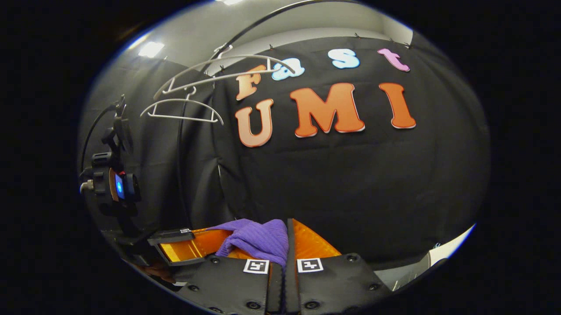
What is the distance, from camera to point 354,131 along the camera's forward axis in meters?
0.661

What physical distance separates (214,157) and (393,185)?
1.287 metres

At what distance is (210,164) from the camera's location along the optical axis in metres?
1.039

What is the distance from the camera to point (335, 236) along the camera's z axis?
2.205ft

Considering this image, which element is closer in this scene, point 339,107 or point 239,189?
point 339,107

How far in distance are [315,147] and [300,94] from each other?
38.3 cm

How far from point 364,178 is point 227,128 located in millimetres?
1034

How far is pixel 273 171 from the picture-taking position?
2.849 feet

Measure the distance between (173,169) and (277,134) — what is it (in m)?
0.733

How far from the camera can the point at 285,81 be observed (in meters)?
0.808

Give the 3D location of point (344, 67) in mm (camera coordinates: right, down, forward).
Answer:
(399, -671, 631)

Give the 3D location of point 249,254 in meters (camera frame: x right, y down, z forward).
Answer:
(-0.023, 0.075, 0.076)

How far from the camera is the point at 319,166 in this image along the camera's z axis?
2.445 feet

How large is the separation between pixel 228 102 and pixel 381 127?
113.5 centimetres

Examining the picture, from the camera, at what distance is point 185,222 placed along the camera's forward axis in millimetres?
659

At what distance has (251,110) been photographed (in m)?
0.927

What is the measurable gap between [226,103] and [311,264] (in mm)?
1269

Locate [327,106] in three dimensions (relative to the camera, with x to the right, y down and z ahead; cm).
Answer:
(26.1, -35.3, 70.9)

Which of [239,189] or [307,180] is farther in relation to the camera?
[239,189]

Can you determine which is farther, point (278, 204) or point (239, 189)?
point (239, 189)

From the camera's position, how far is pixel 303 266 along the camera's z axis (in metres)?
0.060
